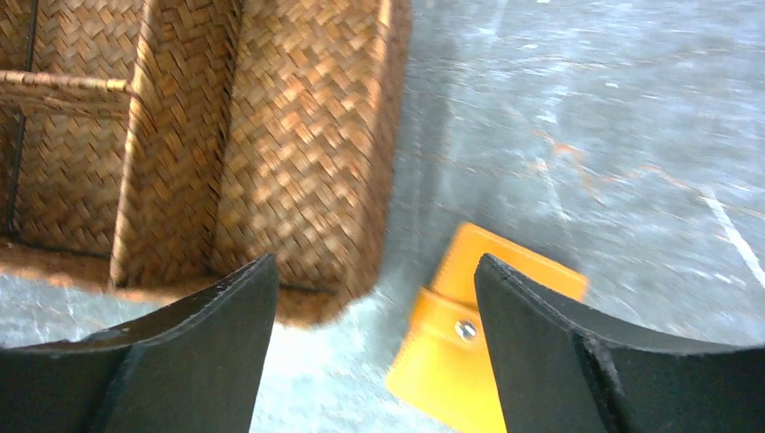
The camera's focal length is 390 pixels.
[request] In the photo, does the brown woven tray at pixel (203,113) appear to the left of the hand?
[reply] Yes
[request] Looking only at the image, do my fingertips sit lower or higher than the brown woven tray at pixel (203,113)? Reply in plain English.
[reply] The fingertips are lower in the image.
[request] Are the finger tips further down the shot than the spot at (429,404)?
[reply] No.
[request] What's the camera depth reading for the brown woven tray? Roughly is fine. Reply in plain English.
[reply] About 22 cm.
